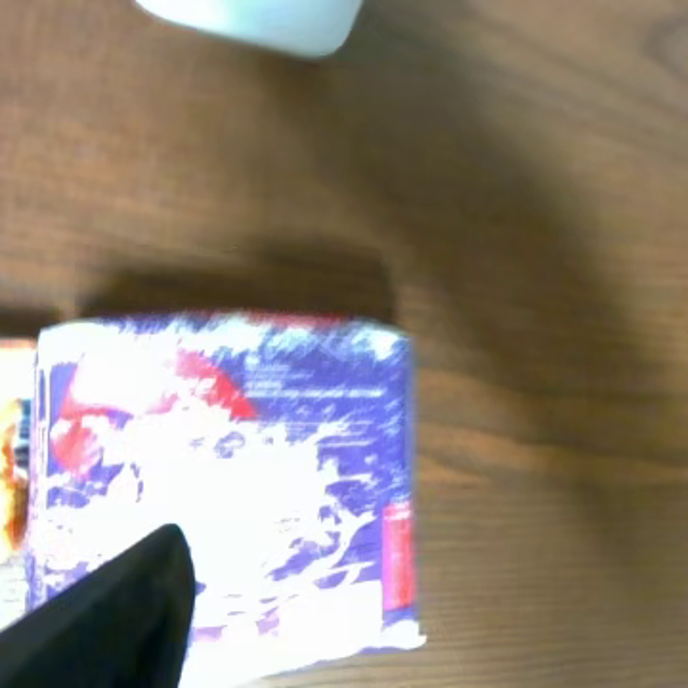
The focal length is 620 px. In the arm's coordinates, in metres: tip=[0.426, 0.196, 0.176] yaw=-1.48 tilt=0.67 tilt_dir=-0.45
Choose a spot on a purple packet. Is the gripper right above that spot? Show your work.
Purple packet: at (222, 421)
Going straight down, the gripper lands at: (300, 491)
Offset right in the picture ~ -0.025 m
Offset up in the picture ~ 0.022 m
Picture right, in the arm's axes = (cos(yaw), sin(yaw)) = (cos(-1.48), sin(-1.48)) = (0.091, -0.996)
Picture up, in the arm's axes = (-sin(yaw), cos(yaw)) = (0.996, 0.091)
Move = offset right * picture right + offset up * picture up = -0.025 * (0.091, -0.996) + 0.022 * (0.996, 0.091) = (0.020, 0.027) m
New position = tip + move = (0.426, 0.196) + (0.020, 0.027) = (0.446, 0.223) m
Length of the move = sqrt(0.020**2 + 0.027**2) = 0.034 m
Lined up (within 0.02 m)? 0.034 >= 0.02, so no
